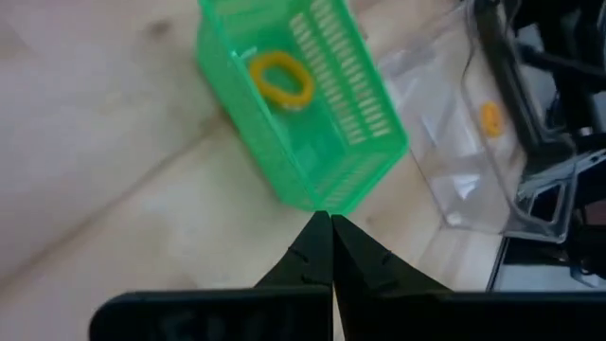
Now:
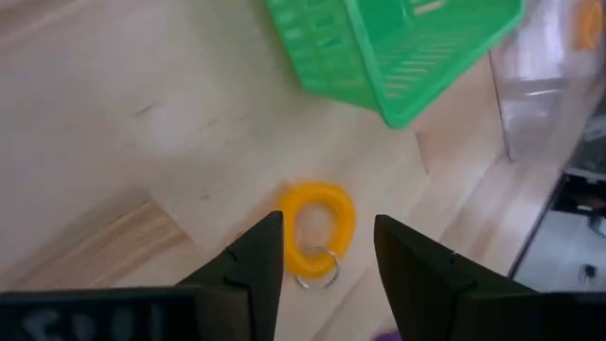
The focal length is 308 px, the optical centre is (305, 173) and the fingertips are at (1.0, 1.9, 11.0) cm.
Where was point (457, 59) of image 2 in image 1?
[378, 169]
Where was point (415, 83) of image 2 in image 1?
[354, 187]
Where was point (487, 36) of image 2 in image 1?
[392, 155]
